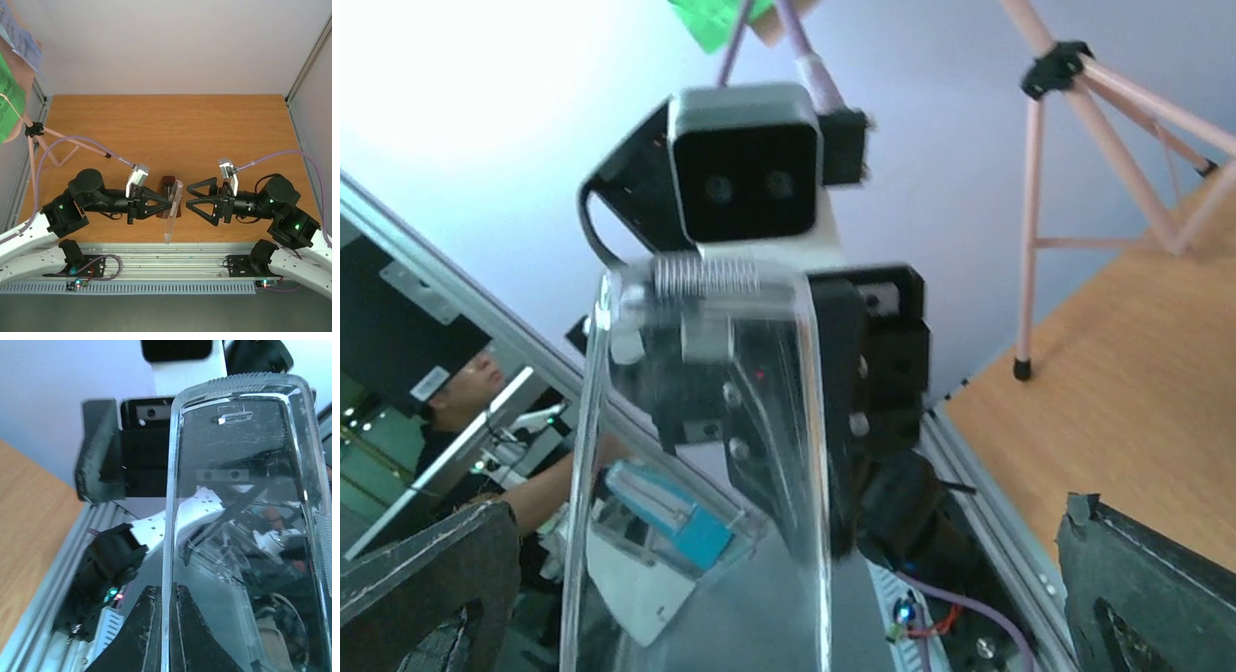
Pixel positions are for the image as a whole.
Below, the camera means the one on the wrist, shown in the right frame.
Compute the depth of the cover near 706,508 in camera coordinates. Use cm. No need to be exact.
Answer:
86cm
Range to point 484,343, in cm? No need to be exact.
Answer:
85cm
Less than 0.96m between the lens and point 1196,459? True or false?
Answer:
true
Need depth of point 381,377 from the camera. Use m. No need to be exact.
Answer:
0.78m
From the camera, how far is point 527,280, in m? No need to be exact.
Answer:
0.76m
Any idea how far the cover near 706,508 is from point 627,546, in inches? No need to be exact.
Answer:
5in
